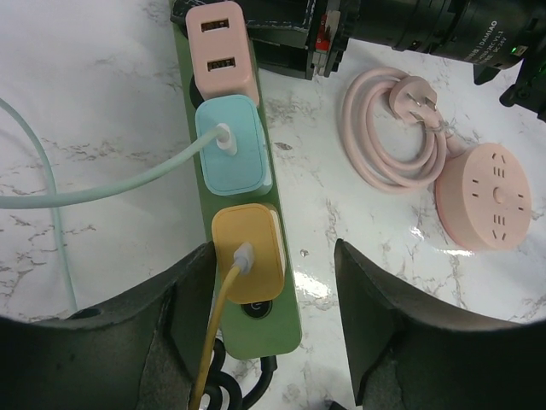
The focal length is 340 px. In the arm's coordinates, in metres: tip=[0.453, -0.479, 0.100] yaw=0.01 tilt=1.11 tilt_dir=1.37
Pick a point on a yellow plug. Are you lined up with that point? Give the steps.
Yellow plug: at (247, 266)
Going straight down, the gripper lands at: (274, 248)
Gap right in the image ≈ -0.015 m
Gap up in the image ≈ -0.008 m
Image right, in the arm's axes = (cos(yaw), sin(yaw)) = (cos(0.01), sin(0.01)) = (1.000, 0.010)
Image up, in the arm's axes = (-sin(yaw), cos(yaw)) = (-0.010, 1.000)
Move = gap right × image right + gap up × image up = -0.015 × (1.000, 0.010) + (-0.008) × (-0.010, 1.000) = (-0.015, -0.008) m
Target = tip + move = (0.453, -0.479) + (-0.015, -0.008) = (0.438, -0.487) m
Length of the move = √((-0.015)² + (-0.008)²) = 0.017 m
Lined up (within 0.02 m)? 0.017 < 0.02, so yes
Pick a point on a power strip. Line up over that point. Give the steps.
Power strip: at (286, 328)
Going straight down, the gripper lands at: (274, 248)
Gap right in the image ≈ 0.025 m
Gap up in the image ≈ -0.042 m
Image right, in the arm's axes = (cos(yaw), sin(yaw)) = (cos(0.01), sin(0.01)) = (1.000, 0.010)
Image up, in the arm's axes = (-sin(yaw), cos(yaw)) = (-0.010, 1.000)
Move = gap right × image right + gap up × image up = 0.025 × (1.000, 0.010) + (-0.042) × (-0.010, 1.000) = (0.025, -0.042) m
Target = tip + move = (0.453, -0.479) + (0.025, -0.042) = (0.478, -0.521) m
Length of the move = √(0.025² + (-0.042)²) = 0.049 m
Lined up to begin with (within 0.02 m)? 0.049 ≥ 0.02, so no
